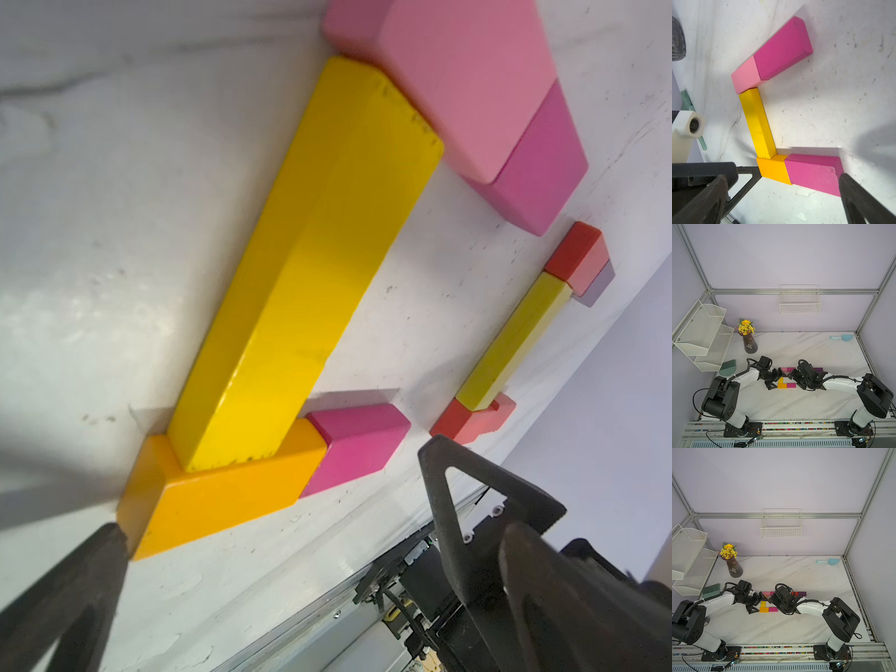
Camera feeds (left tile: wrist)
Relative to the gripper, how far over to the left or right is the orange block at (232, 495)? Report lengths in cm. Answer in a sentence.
The left-right offset of the orange block at (232, 495) with respect to the end effector is 2.5 centimeters left.
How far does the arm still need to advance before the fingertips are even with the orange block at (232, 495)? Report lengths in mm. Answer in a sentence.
The approach-axis offset between the TCP and the orange block at (232, 495) is 15 millimeters.
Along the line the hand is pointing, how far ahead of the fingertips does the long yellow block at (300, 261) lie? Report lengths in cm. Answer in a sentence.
In the pointing direction, the distance still to close between the jaws and the long yellow block at (300, 261) is 1.2 centimeters.
